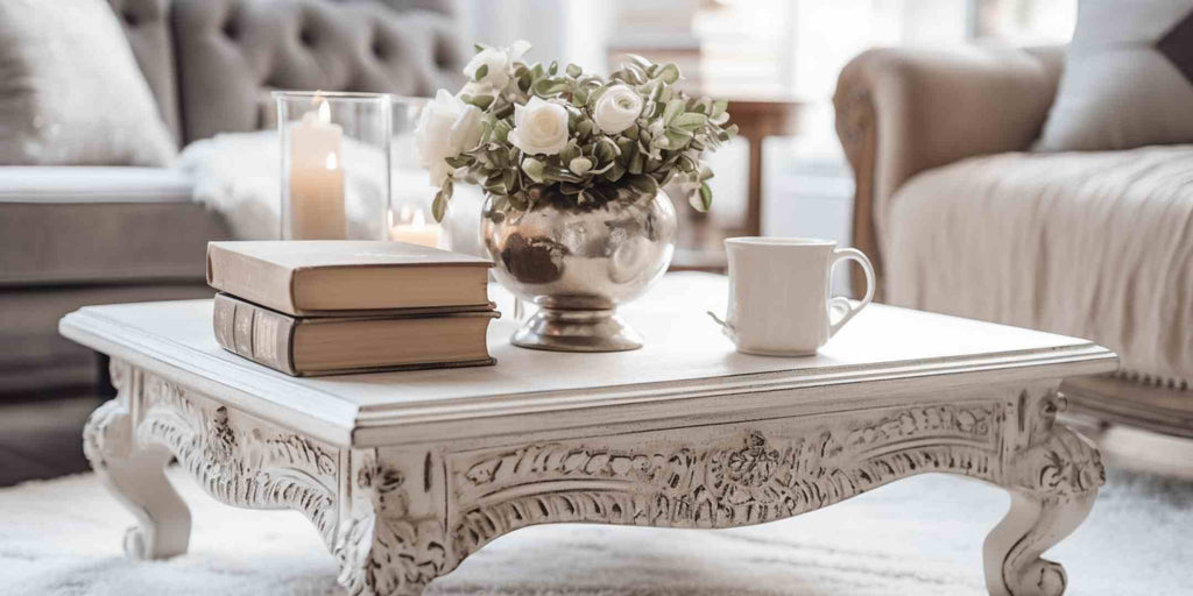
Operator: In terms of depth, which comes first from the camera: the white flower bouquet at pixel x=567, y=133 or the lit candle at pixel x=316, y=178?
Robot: The white flower bouquet.
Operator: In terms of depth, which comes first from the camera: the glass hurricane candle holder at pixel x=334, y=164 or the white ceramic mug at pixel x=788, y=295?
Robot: The white ceramic mug.
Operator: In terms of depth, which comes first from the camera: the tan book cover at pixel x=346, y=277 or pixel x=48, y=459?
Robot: The tan book cover at pixel x=346, y=277.
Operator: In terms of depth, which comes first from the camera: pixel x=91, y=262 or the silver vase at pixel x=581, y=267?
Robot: The silver vase at pixel x=581, y=267.
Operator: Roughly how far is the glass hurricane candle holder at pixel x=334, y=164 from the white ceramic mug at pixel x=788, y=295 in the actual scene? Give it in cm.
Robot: 47.0 cm.
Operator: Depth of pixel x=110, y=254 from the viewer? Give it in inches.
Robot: 84.7 in.
